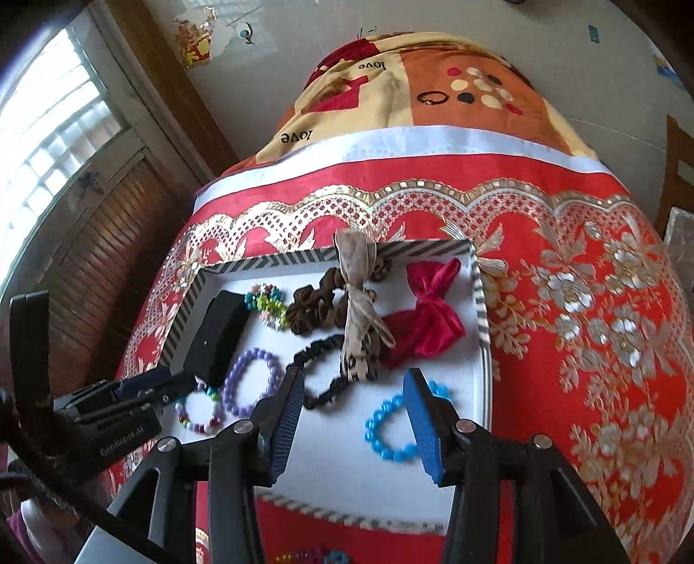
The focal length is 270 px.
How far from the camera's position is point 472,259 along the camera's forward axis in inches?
8.37

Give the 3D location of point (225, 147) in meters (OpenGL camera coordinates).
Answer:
(-0.378, 0.490, -0.649)

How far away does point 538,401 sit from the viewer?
0.162m

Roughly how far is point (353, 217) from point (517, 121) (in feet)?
0.925

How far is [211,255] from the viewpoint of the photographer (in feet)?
1.252

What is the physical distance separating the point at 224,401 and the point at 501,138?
0.439 m

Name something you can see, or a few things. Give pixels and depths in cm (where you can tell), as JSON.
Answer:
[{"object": "purple bead bracelet", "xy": [250, 386]}, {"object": "orange blanket", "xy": [434, 100], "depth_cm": 30.0}, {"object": "black scrunchie", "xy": [322, 382], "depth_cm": 22.6}, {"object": "leopard ribbon", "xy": [358, 312], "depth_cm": 20.2}, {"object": "blue bead bracelet", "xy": [391, 430]}, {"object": "red bow", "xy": [430, 321], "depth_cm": 20.1}]

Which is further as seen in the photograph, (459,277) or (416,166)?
(416,166)

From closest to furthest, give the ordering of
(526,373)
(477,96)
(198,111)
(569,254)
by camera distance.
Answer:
(526,373) < (569,254) < (477,96) < (198,111)

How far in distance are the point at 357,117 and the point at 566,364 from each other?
15.63 inches

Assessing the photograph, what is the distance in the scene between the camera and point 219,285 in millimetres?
339

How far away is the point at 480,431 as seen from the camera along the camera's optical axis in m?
0.072

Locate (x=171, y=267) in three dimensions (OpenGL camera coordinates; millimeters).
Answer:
(-339, 77, -428)

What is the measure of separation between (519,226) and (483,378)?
180 millimetres

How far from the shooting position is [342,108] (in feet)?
1.094

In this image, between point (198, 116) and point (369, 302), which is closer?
point (369, 302)

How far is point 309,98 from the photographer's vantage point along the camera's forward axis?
415 millimetres

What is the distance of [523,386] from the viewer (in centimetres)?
17.3
